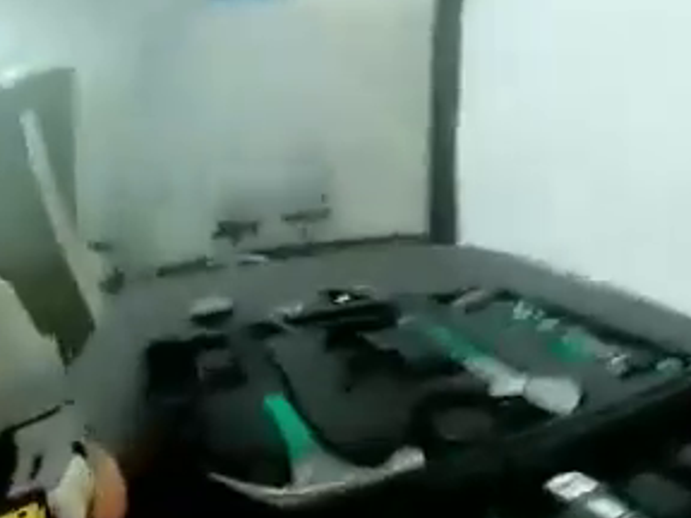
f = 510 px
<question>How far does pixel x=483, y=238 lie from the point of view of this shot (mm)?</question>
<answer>About 965 mm.</answer>
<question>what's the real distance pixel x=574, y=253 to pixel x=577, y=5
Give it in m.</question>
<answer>I'd say 0.404 m.</answer>
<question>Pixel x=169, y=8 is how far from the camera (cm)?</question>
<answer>86.3 cm.</answer>
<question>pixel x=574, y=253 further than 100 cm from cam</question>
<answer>no</answer>
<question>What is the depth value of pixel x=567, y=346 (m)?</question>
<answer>I'd say 0.350 m.</answer>
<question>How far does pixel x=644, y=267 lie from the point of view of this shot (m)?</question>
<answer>The camera is 0.587 m from pixel x=644, y=267.</answer>
